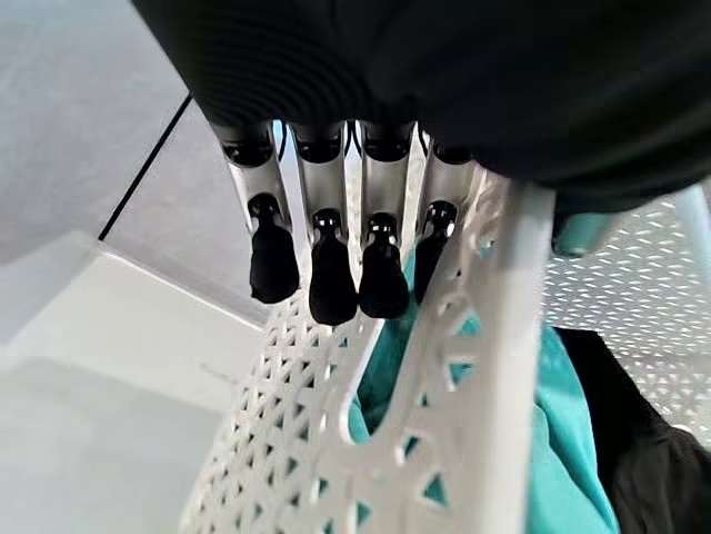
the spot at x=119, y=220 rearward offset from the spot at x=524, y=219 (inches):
14.1
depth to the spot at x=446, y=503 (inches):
3.0
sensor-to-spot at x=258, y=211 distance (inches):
4.2
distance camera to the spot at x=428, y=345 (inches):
4.0
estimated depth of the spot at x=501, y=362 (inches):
2.8
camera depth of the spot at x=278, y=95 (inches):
2.8
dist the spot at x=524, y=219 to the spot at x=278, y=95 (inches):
2.3
